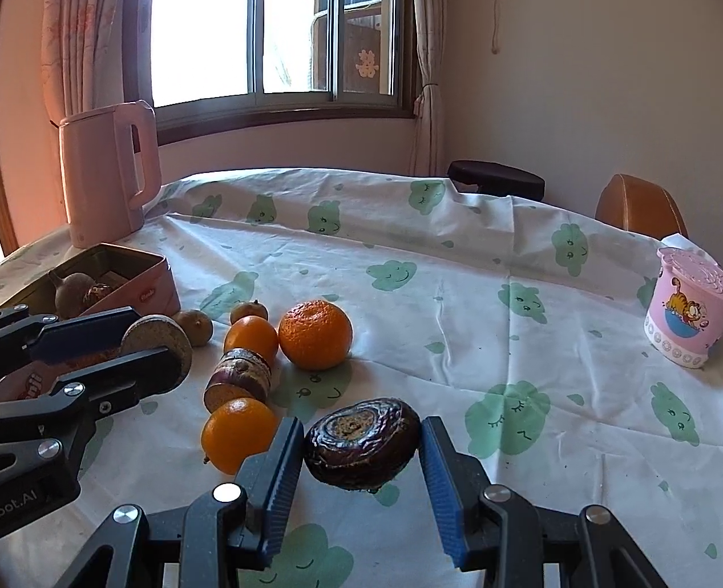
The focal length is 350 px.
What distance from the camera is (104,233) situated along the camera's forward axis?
420mm

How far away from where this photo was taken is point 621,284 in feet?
0.998

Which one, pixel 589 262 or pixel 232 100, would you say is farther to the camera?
pixel 232 100

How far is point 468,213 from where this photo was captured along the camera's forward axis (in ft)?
1.194

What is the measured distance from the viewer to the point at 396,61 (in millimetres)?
1900

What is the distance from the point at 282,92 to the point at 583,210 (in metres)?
1.928

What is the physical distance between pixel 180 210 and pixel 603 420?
22.01 inches

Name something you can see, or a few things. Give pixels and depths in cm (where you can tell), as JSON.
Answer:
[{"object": "large orange mandarin", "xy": [315, 333], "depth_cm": 20.1}, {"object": "pink cartoon cup", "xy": [691, 307]}, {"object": "dark brown wrinkled round fruit", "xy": [363, 442], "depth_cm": 10.3}]

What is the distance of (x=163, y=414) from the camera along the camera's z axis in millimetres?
175

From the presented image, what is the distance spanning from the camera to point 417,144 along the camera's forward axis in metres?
2.183

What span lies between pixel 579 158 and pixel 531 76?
62.7 centimetres

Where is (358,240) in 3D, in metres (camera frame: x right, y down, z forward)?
(-0.003, -0.060, 0.393)

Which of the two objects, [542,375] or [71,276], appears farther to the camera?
[71,276]

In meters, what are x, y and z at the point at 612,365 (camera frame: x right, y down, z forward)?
(0.196, 0.049, 0.218)

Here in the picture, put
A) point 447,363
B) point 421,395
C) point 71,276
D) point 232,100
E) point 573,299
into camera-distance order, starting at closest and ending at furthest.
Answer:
1. point 421,395
2. point 447,363
3. point 71,276
4. point 573,299
5. point 232,100

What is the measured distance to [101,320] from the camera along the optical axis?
0.126 m

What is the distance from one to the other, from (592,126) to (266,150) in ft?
6.358

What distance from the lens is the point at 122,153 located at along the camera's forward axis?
40.0 centimetres
